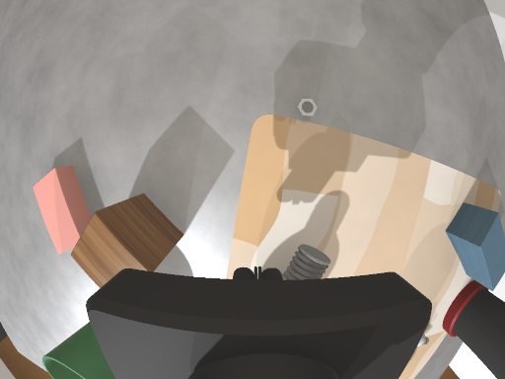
sideways move needed to align with the block at (62, 206)? Roughly is fine. About 165 mm to the left.
If I'm looking through this camera, how far away is the cup? Roughly is fine. Roughly 104 mm from the viewpoint.
What's the horizontal offset of the block at (125, 239) from the tool tip in this view? Roughly is fine. Around 74 mm to the left.
What left-right and up-down translation of the end effector aligns it with the nut, leaving depth alone? Roughly is fine. Go 40 mm to the right and 112 mm up.
You're trying to reach the block at (478, 244). Move left or right? Right, that's it.
what in-plane offset gets the end effector aligned with the spot at pixel (52, 151) in the wrist cam view
Roughly is fine. 204 mm to the left and 87 mm up to line up with the spot at pixel (52, 151).
How far must you still advance to be level with the spot at pixel (101, 3)? Roughly is fine. Close to 34 mm.
